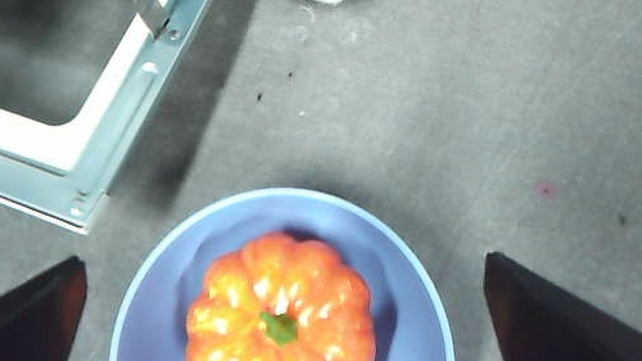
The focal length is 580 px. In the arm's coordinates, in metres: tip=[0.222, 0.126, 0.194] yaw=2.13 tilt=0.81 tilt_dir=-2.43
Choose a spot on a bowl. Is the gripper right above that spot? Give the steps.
Bowl: pixel (403, 278)
Going straight down, the gripper lands at: (329, 329)
Error right in the picture ≈ 0.030 m
Error up in the picture ≈ 0.022 m
Picture right, in the arm's axes = (cos(yaw), sin(yaw)) = (cos(2.13), sin(2.13)) = (-0.531, 0.848)
Picture up, in the arm's axes = (-sin(yaw), cos(yaw)) = (-0.848, -0.531)
Move = error right × picture right + error up × picture up = 0.030 × (-0.531, 0.848) + 0.022 × (-0.848, -0.531) = (-0.035, 0.014) m
New position = tip + move = (0.222, 0.126) + (-0.035, 0.014) = (0.187, 0.140) m
Distance to move = √((-0.035)² + 0.014²) = 0.038 m
Lined up (within 0.02 m)? 0.038 ≥ 0.02, so no
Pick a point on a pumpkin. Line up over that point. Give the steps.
Pumpkin: pixel (277, 348)
Going straight down, the gripper lands at: (329, 329)
Error right in the picture ≈ -0.021 m
Error up in the picture ≈ -0.007 m
Picture right, in the arm's axes = (cos(yaw), sin(yaw)) = (cos(2.13), sin(2.13)) = (-0.531, 0.848)
Picture up, in the arm's axes = (-sin(yaw), cos(yaw)) = (-0.848, -0.531)
Move = error right × picture right + error up × picture up = -0.021 × (-0.531, 0.848) + (-0.007) × (-0.848, -0.531) = (0.017, -0.014) m
New position = tip + move = (0.222, 0.126) + (0.017, -0.014) = (0.239, 0.112) m
Distance to move = √(0.017² + (-0.014)²) = 0.022 m
Lined up before the move (within 0.02 m)? 0.022 ≥ 0.02, so no
